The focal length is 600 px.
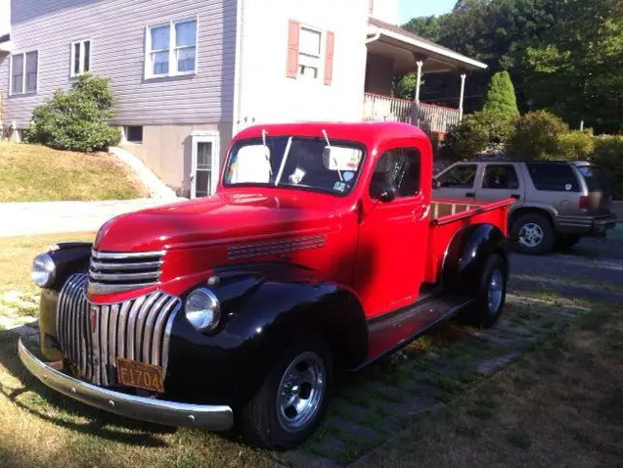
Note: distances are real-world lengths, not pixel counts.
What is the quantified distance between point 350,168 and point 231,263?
1.31m

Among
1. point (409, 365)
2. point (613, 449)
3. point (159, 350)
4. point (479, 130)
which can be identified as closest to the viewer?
point (159, 350)

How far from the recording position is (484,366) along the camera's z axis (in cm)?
490

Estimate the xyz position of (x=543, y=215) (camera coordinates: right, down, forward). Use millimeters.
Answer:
(4196, -327, 10894)

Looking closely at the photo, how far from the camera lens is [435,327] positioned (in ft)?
15.8

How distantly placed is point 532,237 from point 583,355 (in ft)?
20.1

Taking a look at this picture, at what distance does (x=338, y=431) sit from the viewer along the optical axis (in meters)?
3.65

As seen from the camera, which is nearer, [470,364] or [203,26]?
[470,364]

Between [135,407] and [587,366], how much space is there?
12.3 feet

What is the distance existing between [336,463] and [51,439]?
160 centimetres

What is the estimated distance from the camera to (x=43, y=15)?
831 inches

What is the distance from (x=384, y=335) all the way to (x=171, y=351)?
1799 millimetres

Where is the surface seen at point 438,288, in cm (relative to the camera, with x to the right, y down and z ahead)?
(115, 49, 547)

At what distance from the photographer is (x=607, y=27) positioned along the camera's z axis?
20.4 meters

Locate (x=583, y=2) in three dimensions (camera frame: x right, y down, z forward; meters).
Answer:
(8.91, -7.58, 19.71)

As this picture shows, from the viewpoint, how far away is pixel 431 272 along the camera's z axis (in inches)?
212

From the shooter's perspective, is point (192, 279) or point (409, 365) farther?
point (409, 365)

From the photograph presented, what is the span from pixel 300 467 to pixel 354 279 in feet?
4.85

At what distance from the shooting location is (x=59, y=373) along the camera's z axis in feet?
10.4

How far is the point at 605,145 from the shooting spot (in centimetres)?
1810

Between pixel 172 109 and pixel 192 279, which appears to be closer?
pixel 192 279

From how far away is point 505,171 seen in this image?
11.3 metres

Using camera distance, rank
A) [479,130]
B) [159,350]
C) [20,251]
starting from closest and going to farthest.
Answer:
[159,350]
[20,251]
[479,130]
